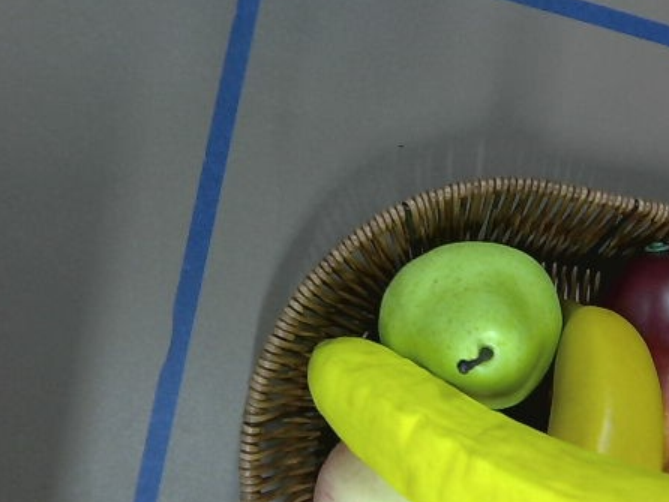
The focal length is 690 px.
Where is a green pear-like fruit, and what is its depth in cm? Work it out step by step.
Position in the image: (471, 309)
Edge pixels: (402, 267), (553, 357)
Size in the image = √((553 − 402)² + (357 − 267)²) = 176 px
True size ≈ 6.8 cm
Depth = focal length × true size / size in the image = 690 × 6.8 / 176 = 26.7 cm
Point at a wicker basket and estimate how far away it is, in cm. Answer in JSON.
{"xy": [578, 228], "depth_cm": 31.4}
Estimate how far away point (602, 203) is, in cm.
30.2
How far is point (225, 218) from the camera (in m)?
0.32
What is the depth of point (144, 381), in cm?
31.4
